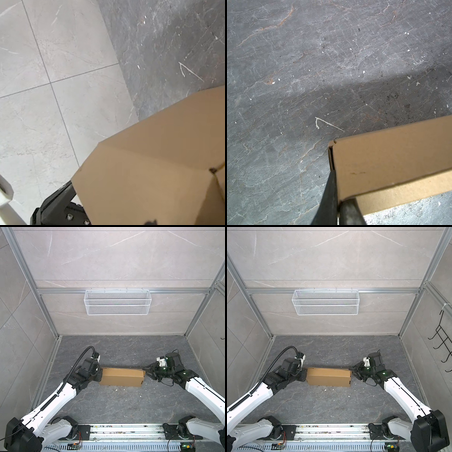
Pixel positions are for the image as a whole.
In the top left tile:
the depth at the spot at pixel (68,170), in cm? 79.4 cm.
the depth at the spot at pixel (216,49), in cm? 31.0 cm.
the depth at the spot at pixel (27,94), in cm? 79.5 cm.
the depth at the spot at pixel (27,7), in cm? 81.6 cm.
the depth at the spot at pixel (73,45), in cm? 82.7 cm.
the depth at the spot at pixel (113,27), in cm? 70.0 cm.
